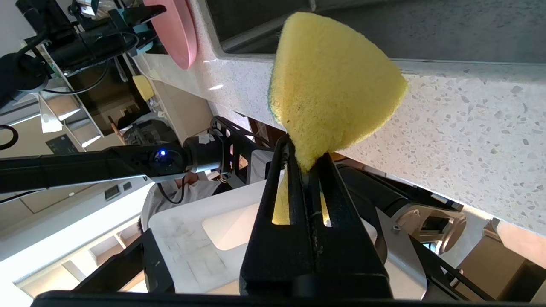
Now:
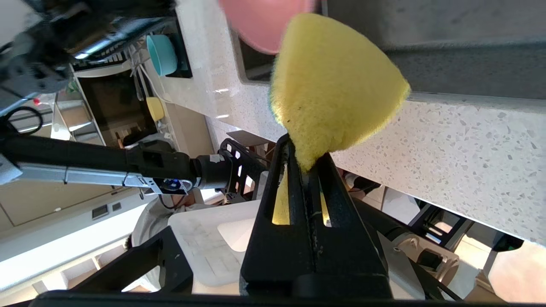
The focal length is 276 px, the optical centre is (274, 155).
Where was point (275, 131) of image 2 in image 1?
[258, 110]
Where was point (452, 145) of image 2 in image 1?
[453, 126]
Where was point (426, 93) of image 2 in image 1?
[420, 62]
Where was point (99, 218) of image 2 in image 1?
[112, 199]
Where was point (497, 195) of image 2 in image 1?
[508, 186]
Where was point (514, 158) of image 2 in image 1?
[531, 143]
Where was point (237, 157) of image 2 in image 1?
[227, 136]
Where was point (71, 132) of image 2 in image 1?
[61, 121]
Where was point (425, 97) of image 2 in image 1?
[417, 68]
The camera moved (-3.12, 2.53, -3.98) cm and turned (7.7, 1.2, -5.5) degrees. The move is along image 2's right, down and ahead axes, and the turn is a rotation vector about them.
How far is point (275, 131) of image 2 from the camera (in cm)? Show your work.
Same point in image 1: (258, 110)
Lens distortion: small
With the camera's turn undone = (258, 110) rotated by (-7.7, -1.2, 5.5) degrees = (255, 146)
Parallax in x = 255 - 275 = -20 px
Pixels from centre = 255 - 274 = -19 px
Depth = (focal length * move right - pixels from centre * move ahead) / parallax = (276 * (-3.12) - (-19) * (-3.98)) / (-20) = (-861.12 - 75.62) / (-20) = -936.74 / (-20) = 46.8 cm
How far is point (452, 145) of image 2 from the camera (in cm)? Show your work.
Same point in image 1: (453, 126)
Lens distortion: small
With the camera's turn undone = (453, 126) rotated by (-7.7, -1.2, 5.5) degrees = (445, 180)
Parallax in y = 180 - 145 = 35 px
Pixels from centre = 180 - 155 = 25 px
Depth = (focal length * move down - pixels from centre * move ahead) / parallax = (276 * 2.53 - 25 * (-3.98)) / 35 = (698.28 - (-99.5)) / 35 = 797.78 / 35 = 22.8 cm
